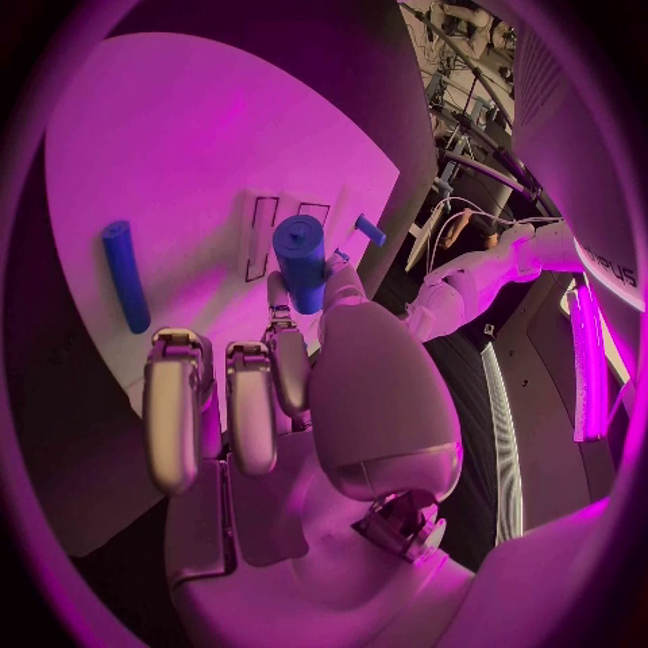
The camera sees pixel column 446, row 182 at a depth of 0.94 m.
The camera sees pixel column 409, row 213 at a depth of 0.47 m.
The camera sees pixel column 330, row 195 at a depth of 0.16 m.
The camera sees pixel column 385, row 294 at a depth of 1.75 m.
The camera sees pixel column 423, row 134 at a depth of 0.24 m.
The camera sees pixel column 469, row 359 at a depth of 1.82 m.
